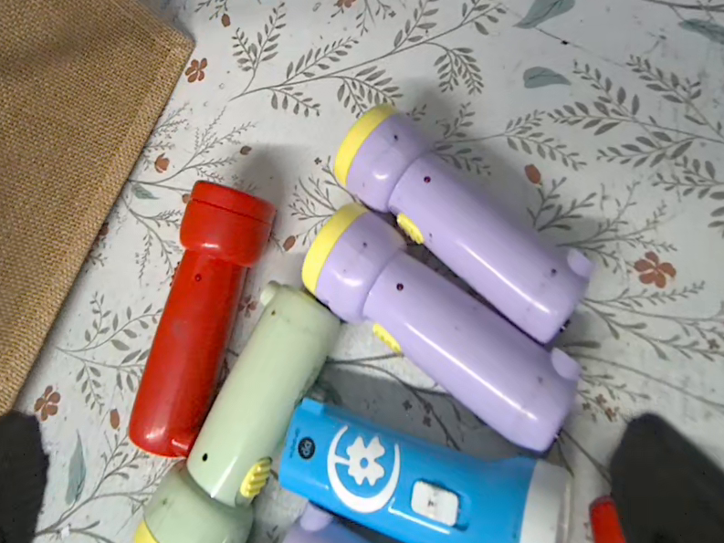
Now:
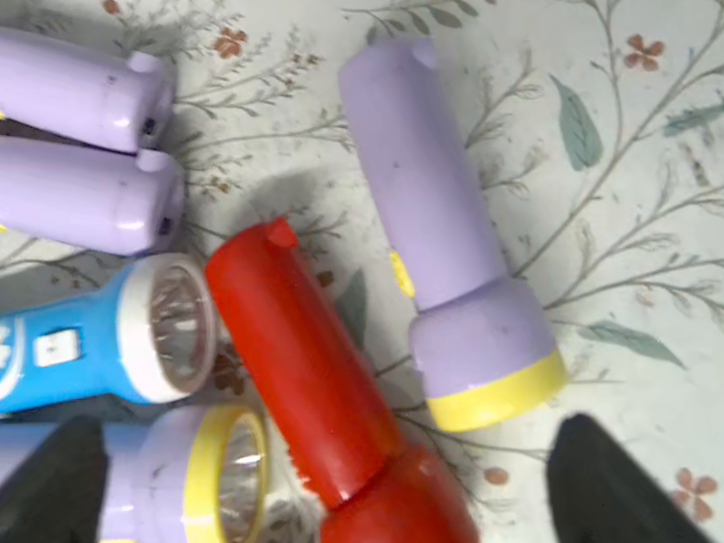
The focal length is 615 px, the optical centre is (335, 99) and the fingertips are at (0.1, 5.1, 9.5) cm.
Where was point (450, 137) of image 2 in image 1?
out of view
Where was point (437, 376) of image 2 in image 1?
out of view
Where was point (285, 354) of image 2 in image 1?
out of view
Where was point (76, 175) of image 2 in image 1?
[497, 348]
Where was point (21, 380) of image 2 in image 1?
[388, 508]
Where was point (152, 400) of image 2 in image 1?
out of view
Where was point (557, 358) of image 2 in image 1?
out of view
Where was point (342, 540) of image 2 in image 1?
out of view
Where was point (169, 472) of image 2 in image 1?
out of view
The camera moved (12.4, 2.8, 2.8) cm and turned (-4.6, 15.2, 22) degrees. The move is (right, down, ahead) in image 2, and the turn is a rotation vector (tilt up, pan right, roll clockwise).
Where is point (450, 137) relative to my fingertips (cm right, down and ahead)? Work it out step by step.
Match in image 1: out of view, so can't triangulate
Depth ≈ 21.5 cm
Right of the camera = (x - centre x) * depth / focal length = (450 - 335) * 21.5 / 615 = 4.0 cm
Down from the camera = (y - centre y) * depth / focal length = (137 - 99) * 21.5 / 615 = 1.3 cm
Offset = (right, down, depth) - fingertips = (4.0, 1.3, 21.5) - (0.1, 5.1, 9.5) = (3.9, -3.8, 12.0) cm
Would the fingertips close on that exact spot? no
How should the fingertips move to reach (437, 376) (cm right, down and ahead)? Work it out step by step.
Match in image 1: out of view, so can't triangulate
Depth ≈ 19.2 cm
Right of the camera ≈ 3.2 cm
Down from the camera ≈ 8.1 cm
Offset = (right, down, depth) - fingertips = (3.2, 8.1, 19.2) - (0.1, 5.1, 9.5) = (3.1, 3.0, 9.7) cm
Would the fingertips close on that exact spot? no
